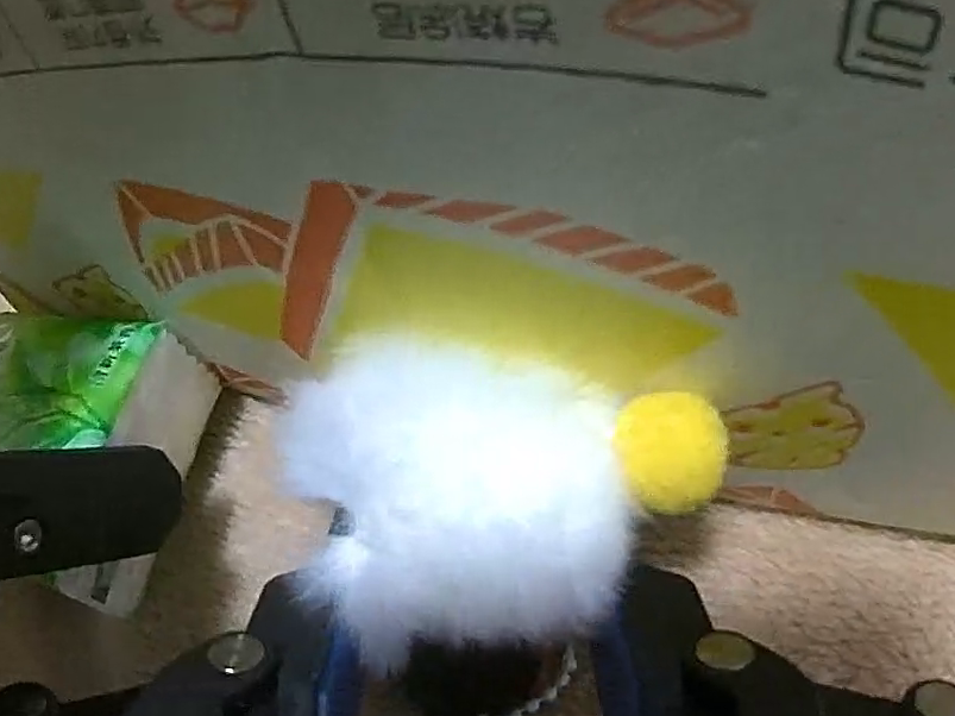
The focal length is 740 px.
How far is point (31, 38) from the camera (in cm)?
6.9
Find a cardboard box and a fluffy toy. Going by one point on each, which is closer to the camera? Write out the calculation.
Cardboard box: pixel (881, 151), depth: about 5.1 cm
Fluffy toy: pixel (484, 484), depth: about 8.1 cm
Comparison: 5.1 < 8.1
Closer: cardboard box
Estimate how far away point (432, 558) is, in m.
0.08
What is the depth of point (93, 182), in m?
0.09
